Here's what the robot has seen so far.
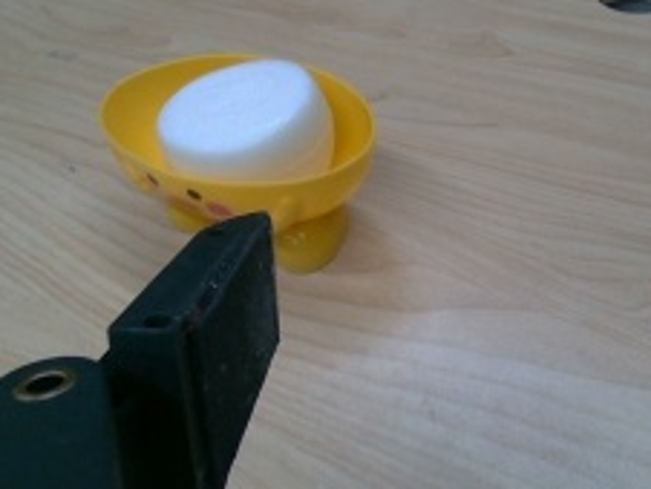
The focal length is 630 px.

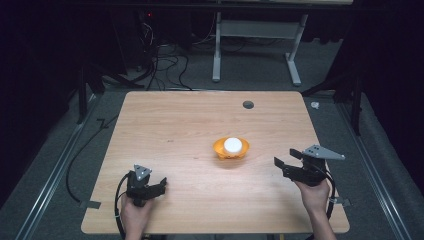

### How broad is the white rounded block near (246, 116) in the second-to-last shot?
Close to 65 mm.

